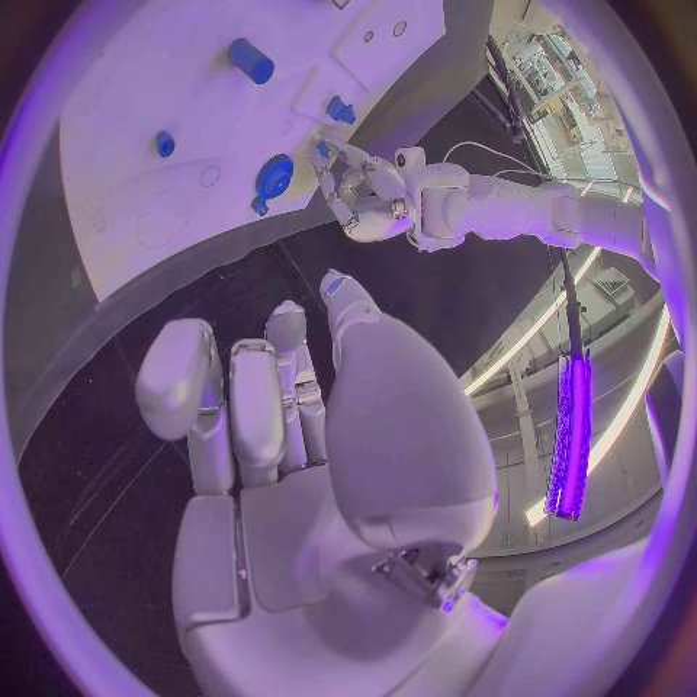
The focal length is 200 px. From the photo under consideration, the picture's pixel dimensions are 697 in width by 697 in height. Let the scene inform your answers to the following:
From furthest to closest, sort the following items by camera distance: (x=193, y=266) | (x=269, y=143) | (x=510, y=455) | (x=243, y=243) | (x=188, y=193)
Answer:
(x=510, y=455) > (x=243, y=243) > (x=193, y=266) > (x=269, y=143) > (x=188, y=193)

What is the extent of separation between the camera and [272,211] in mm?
314

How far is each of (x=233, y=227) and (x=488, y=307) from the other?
1177 mm

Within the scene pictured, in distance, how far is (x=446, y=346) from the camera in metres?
1.006

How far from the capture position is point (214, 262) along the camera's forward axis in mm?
284

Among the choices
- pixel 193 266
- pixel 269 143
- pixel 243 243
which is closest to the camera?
pixel 269 143

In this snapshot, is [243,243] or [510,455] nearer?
[243,243]

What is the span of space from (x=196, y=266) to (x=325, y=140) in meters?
0.250

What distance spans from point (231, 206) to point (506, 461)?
9.689ft

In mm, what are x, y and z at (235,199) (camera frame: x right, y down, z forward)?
(-145, -162, 217)

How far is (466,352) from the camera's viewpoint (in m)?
1.015

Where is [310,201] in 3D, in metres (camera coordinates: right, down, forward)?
(-0.071, -0.264, 0.392)

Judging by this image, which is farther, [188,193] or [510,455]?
[510,455]

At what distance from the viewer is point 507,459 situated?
1.753 meters

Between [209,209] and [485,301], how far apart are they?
1187mm

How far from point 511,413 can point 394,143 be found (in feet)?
9.176

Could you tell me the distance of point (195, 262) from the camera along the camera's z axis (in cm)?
24.0

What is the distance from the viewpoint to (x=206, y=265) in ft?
0.892

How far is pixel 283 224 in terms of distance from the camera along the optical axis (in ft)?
1.275

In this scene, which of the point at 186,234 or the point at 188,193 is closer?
the point at 188,193

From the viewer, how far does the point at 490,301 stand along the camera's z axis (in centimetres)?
89.0

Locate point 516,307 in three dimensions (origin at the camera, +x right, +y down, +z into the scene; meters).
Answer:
(1.041, -0.194, 0.889)

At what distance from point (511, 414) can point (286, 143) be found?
2.985m
